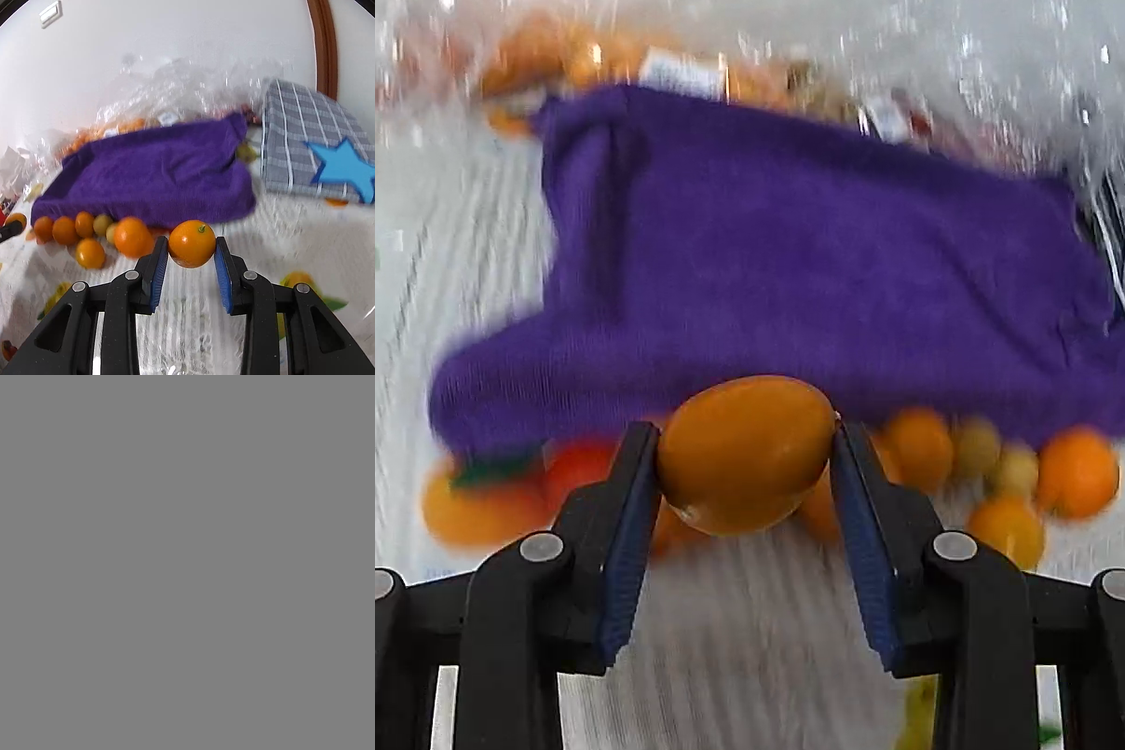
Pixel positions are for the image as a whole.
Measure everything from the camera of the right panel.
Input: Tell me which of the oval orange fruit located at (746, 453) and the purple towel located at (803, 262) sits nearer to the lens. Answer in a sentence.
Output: Out of the oval orange fruit located at (746, 453) and the purple towel located at (803, 262), closest to the camera is the oval orange fruit.
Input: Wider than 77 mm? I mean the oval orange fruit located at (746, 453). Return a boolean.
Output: false
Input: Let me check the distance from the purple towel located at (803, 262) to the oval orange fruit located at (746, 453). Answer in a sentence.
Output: The direct distance between the purple towel located at (803, 262) and the oval orange fruit located at (746, 453) works out to 0.198 m.
